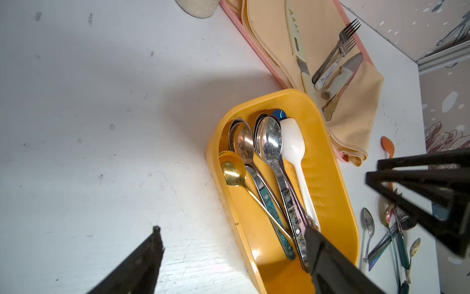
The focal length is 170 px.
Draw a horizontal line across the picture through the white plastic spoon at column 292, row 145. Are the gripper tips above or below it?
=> Below.
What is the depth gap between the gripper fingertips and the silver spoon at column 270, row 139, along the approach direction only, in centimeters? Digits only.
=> 14.1
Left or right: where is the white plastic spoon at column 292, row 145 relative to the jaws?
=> right
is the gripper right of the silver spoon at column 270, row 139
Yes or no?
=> No.
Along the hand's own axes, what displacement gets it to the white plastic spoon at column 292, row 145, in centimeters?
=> 8.8 right / 2.4 down / 15.4 forward
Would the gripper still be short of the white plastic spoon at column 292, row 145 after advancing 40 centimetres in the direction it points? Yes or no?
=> No.
